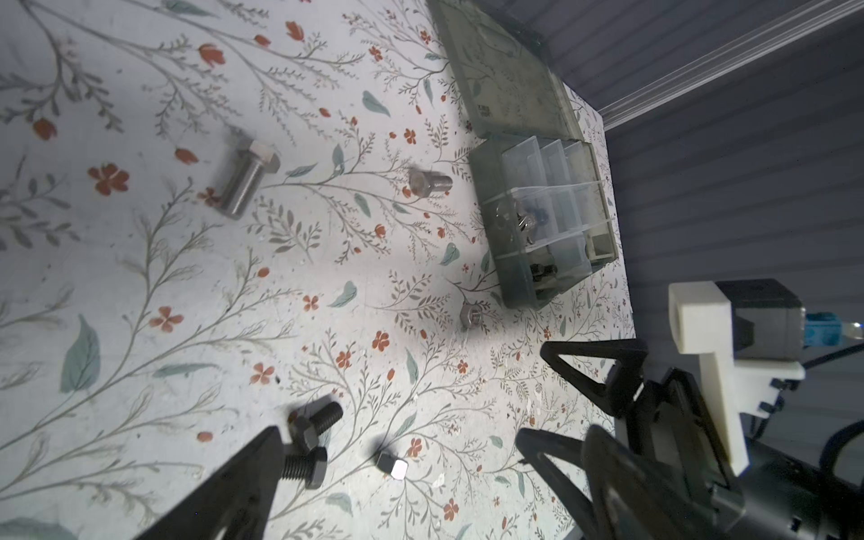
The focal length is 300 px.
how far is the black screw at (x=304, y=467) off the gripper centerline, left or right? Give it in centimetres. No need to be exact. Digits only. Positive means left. 8
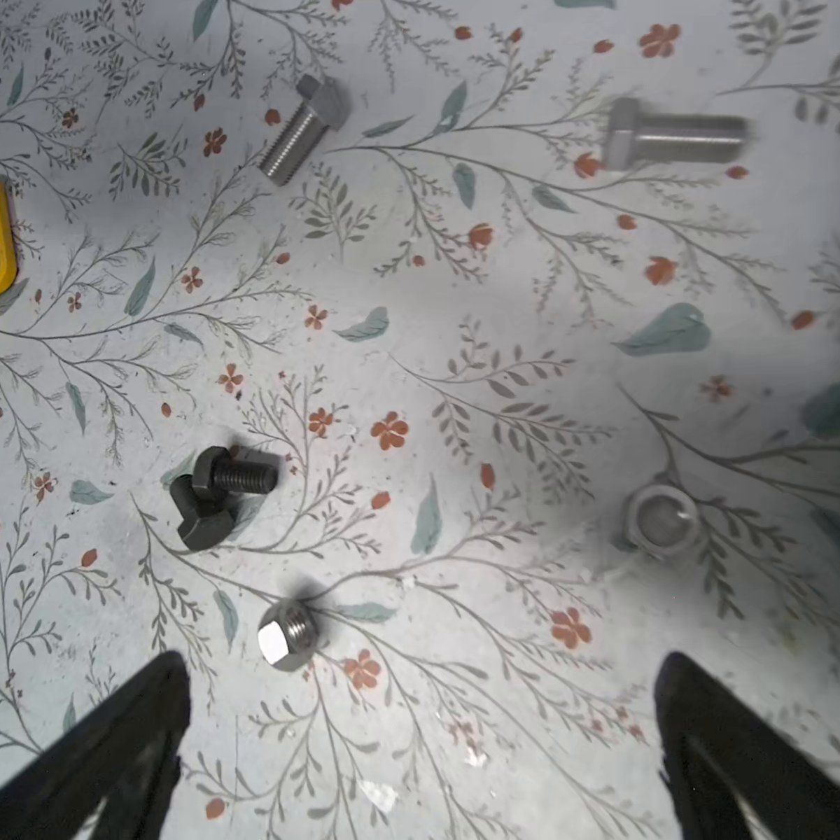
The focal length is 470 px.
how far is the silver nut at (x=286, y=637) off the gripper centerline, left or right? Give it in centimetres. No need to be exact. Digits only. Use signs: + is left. 5
